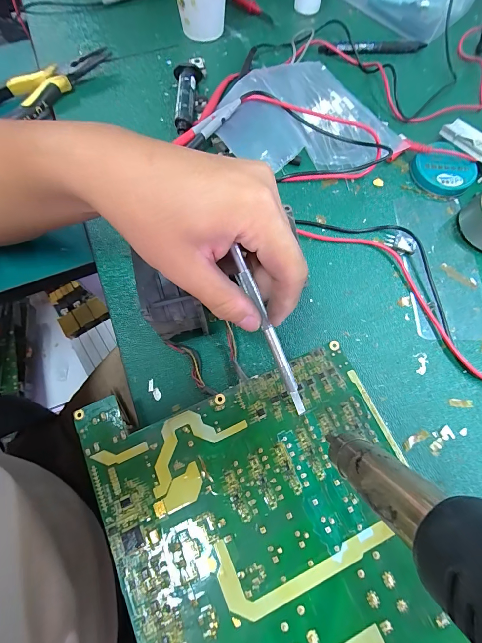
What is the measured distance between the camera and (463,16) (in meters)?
0.415

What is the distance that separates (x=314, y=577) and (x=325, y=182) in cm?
33.8

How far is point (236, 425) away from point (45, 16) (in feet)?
1.883

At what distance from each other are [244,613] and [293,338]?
7.40 inches

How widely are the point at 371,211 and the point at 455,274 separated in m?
0.102

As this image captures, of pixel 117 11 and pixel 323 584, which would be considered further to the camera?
pixel 117 11

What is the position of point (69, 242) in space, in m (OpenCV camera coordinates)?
(-0.168, -0.077, 0.299)

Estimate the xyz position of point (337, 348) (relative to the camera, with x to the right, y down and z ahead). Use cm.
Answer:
(7.4, 2.1, 23.4)

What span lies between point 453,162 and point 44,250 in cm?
42.8

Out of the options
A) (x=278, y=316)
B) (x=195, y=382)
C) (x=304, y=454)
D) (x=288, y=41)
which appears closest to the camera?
(x=278, y=316)

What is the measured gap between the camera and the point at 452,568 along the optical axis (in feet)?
0.289

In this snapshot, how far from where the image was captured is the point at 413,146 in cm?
32.7

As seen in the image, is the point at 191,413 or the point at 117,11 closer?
the point at 191,413

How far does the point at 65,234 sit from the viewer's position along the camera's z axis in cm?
30.0

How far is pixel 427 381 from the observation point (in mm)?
263

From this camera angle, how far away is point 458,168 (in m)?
0.322

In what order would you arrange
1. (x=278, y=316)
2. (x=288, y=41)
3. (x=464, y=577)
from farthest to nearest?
(x=288, y=41) → (x=278, y=316) → (x=464, y=577)

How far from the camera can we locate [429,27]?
0.389 m

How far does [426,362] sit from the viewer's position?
0.268m

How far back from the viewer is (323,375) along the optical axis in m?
0.227

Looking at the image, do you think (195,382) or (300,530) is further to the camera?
(195,382)

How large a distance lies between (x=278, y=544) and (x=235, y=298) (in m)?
0.157

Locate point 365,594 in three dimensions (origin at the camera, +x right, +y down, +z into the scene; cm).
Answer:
(7.5, 16.5, 18.5)
